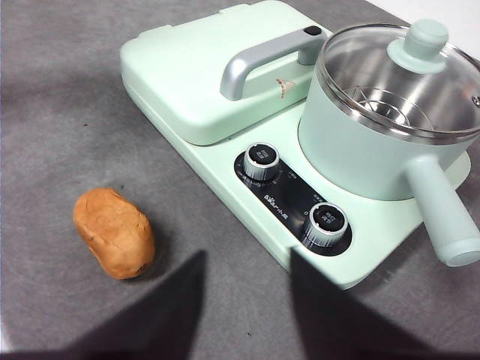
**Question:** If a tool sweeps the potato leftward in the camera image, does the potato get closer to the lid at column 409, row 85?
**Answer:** no

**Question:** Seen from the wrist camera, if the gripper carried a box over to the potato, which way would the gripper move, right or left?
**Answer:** left

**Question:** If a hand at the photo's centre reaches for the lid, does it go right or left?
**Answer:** right

